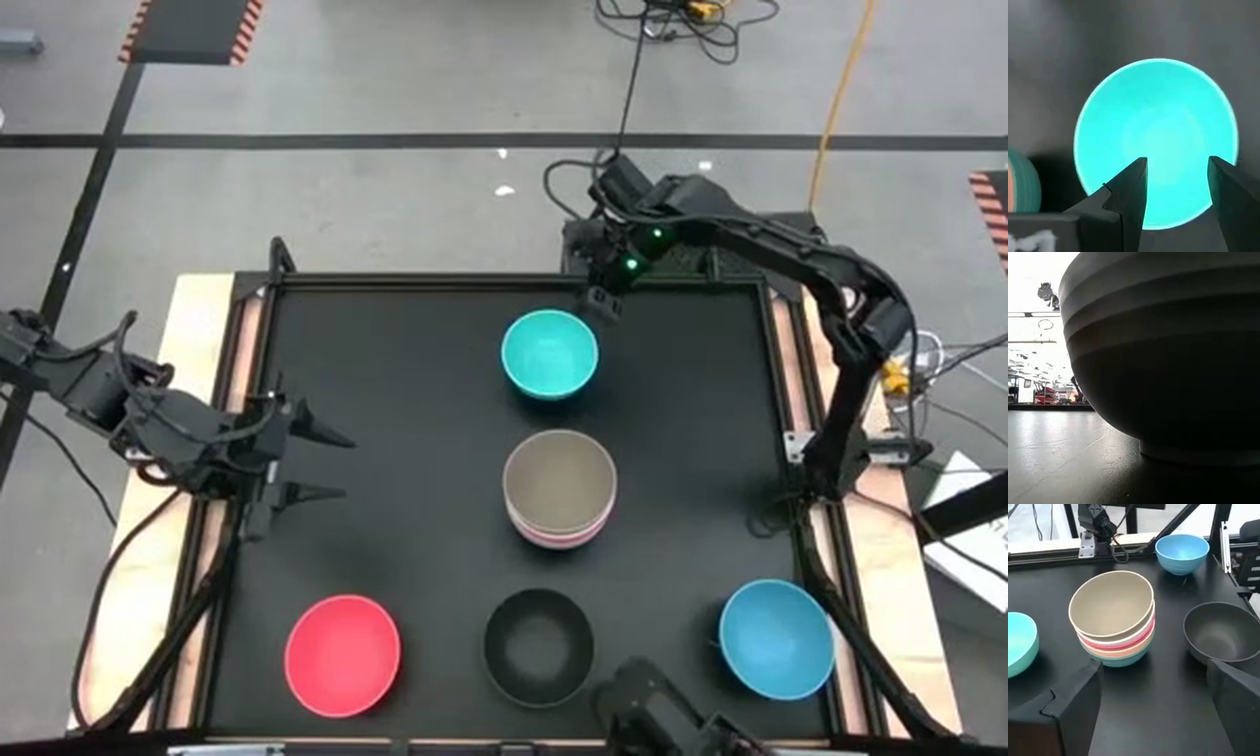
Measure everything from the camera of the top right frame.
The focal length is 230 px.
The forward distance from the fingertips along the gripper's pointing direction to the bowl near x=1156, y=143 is 14 cm.
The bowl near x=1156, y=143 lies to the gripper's left.
